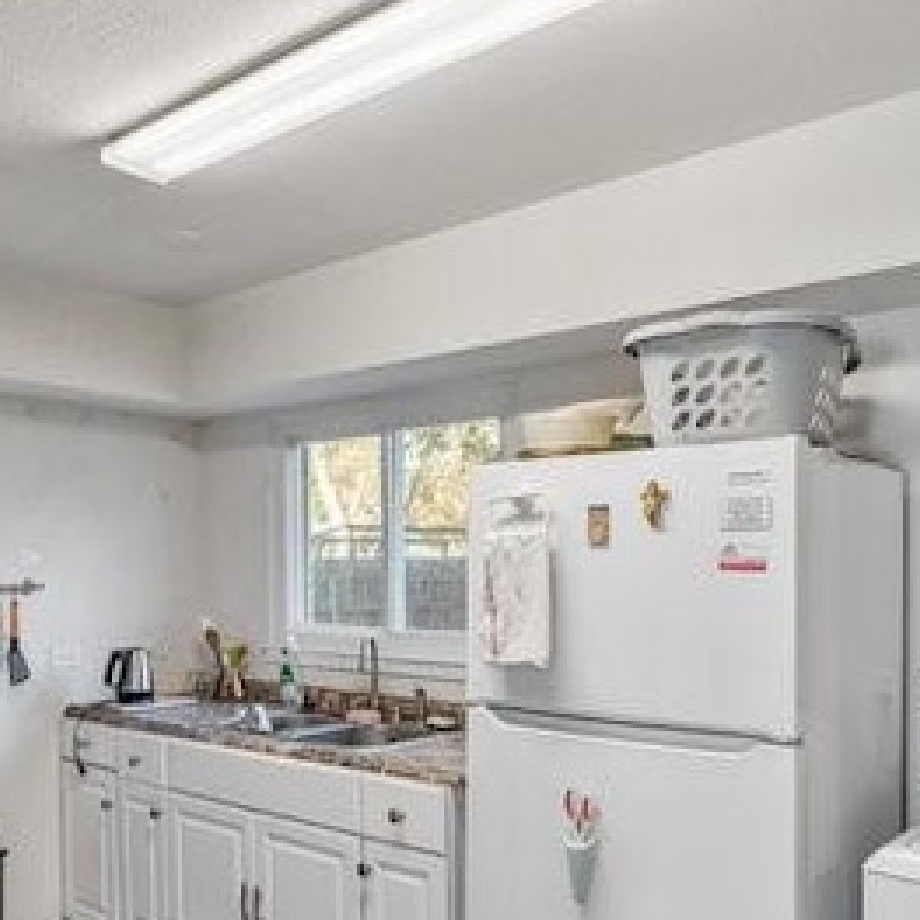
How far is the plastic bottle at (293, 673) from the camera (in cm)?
383.4
